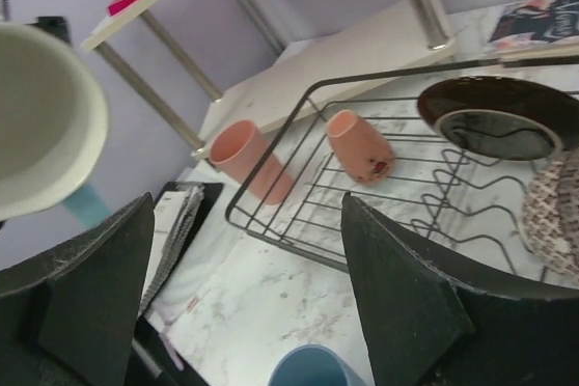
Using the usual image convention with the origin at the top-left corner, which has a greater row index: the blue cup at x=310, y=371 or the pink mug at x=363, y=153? The blue cup
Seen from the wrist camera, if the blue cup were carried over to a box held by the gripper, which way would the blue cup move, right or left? Left
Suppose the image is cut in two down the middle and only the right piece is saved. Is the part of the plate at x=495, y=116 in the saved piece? Yes
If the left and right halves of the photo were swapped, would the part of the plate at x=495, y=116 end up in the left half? Yes
